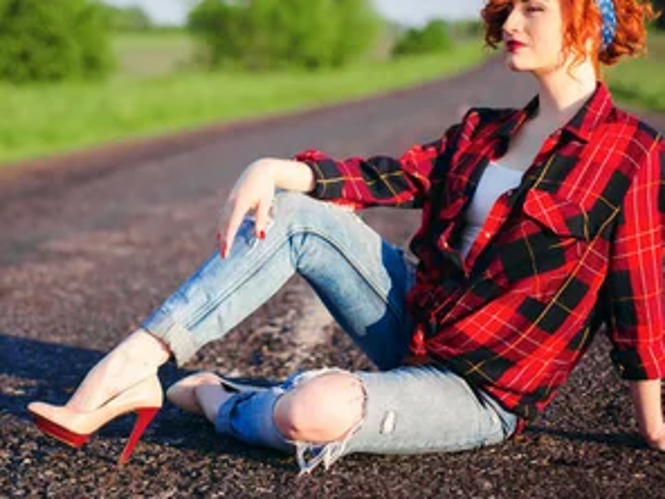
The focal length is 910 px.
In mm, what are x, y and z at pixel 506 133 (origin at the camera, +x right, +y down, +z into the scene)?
(508, -342, 2718)

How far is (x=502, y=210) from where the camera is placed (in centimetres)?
255

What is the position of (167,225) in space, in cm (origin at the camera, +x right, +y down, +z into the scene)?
(-127, -18, 692)

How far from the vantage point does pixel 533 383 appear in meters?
2.67

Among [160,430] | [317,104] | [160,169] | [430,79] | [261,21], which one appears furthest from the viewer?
[430,79]

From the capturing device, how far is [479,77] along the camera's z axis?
145 ft

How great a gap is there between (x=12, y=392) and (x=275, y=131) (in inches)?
511

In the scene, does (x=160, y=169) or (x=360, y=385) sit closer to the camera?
(x=360, y=385)

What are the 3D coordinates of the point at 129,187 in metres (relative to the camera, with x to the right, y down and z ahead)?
(-2.04, -0.62, 8.96)

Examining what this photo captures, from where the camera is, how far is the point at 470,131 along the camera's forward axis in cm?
281

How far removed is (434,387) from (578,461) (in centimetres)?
55

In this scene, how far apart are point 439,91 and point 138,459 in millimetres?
30092

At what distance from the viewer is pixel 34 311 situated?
176 inches

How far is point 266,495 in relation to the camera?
2536 millimetres

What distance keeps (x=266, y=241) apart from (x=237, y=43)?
37.4 metres

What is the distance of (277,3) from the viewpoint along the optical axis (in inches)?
1537

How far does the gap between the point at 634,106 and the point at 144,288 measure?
21157mm

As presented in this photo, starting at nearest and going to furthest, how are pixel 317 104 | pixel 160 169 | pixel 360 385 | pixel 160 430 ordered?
pixel 360 385, pixel 160 430, pixel 160 169, pixel 317 104

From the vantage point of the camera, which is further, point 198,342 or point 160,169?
point 160,169

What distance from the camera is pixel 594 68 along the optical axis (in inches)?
101

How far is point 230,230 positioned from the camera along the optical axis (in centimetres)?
257

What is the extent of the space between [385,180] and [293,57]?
39830 mm

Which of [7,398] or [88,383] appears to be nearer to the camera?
[88,383]
